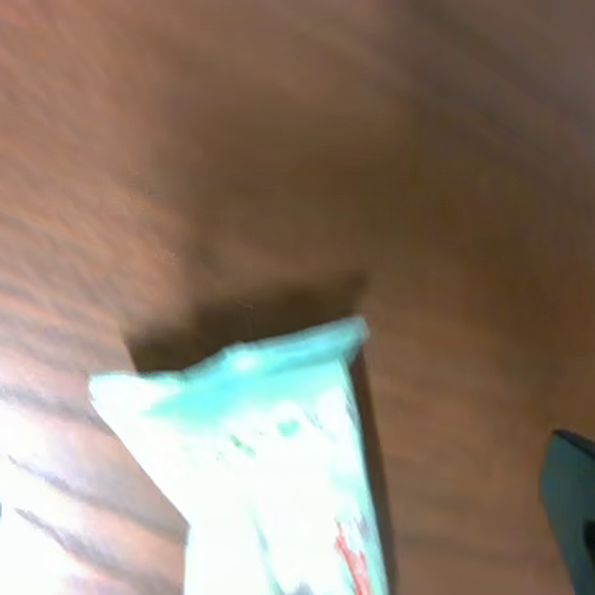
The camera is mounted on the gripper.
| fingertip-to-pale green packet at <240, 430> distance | 7.6 cm |
